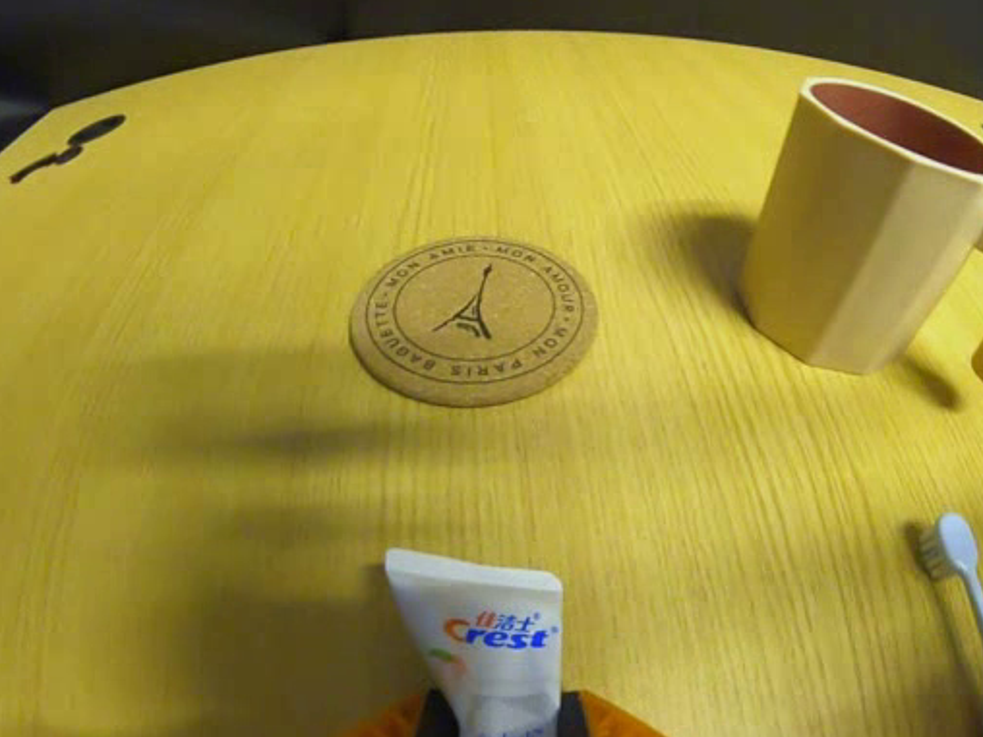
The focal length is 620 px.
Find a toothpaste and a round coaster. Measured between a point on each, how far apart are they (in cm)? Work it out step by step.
Toothpaste: at (482, 612), depth ~ 12.7 cm
Round coaster: at (475, 318), depth ~ 22.8 cm
Gap across the image ~ 9.5 cm
Depth gap = 22.8 - 12.7 = 10.1 cm
Total distance = sqrt(gap across the image**2 + depth gap**2) = sqrt(9.5**2 + 10.1**2) = 13.9 cm
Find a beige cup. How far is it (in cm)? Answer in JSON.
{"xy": [887, 176], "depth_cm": 14.2}
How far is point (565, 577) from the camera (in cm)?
17.2
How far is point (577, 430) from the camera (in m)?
0.202
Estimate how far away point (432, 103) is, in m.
0.345
